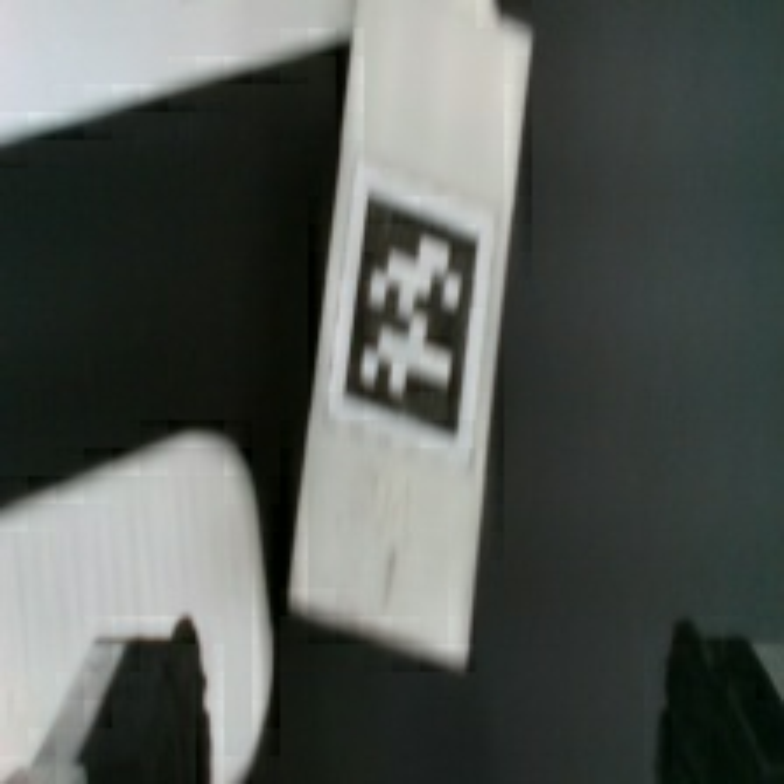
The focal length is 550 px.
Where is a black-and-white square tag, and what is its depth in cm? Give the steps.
Location: (411, 306)
Endpoints: (341, 301), (480, 318)
Span in the image = sqrt((480 - 341)^2 + (318 - 301)^2) = 140 px
Physical span: about 2.4 cm
Depth = focal length * physical span / span in the image = 550 * 2.4 / 140 = 9.4 cm
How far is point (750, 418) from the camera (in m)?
0.13
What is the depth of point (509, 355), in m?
0.13
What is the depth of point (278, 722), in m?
0.12
